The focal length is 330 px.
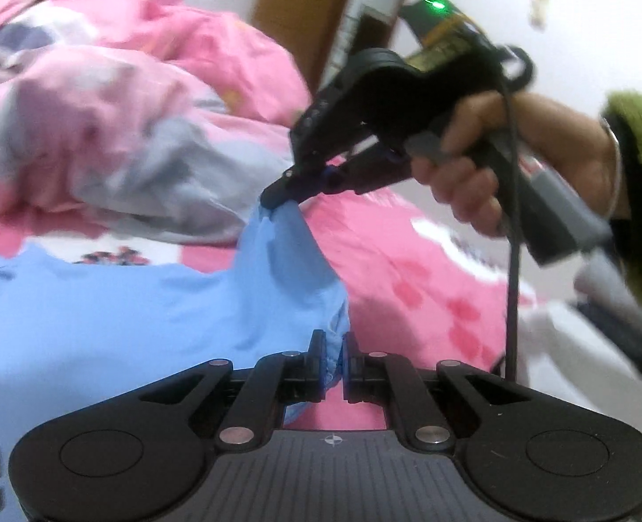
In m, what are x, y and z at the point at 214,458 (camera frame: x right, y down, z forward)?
(-0.021, 0.038, 0.054)

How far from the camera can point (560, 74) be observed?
0.852m

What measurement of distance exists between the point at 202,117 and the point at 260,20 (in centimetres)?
162.2

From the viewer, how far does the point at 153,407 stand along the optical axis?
0.065m

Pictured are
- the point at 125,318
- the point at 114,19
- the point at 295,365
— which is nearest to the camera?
the point at 295,365

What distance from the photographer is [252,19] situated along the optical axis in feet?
4.746

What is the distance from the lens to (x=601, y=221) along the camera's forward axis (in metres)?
0.125

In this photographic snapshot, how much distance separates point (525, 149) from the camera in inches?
5.72

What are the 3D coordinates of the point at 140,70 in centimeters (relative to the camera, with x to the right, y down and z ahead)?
(-18.6, -19.2, 25.8)

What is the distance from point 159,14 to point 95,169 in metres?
0.547

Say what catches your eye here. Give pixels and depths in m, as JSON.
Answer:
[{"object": "pink bedsheet", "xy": [413, 280], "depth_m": 0.420}, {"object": "light blue shirt", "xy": [112, 316], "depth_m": 0.228}]

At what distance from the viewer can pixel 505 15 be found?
0.941 metres

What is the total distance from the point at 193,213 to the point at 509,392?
0.328 meters

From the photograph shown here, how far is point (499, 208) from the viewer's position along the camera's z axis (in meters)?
0.153

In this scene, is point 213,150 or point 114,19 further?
point 114,19

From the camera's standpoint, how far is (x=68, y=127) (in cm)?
22.9

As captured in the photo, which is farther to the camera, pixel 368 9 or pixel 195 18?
pixel 368 9

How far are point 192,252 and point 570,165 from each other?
34.0 centimetres
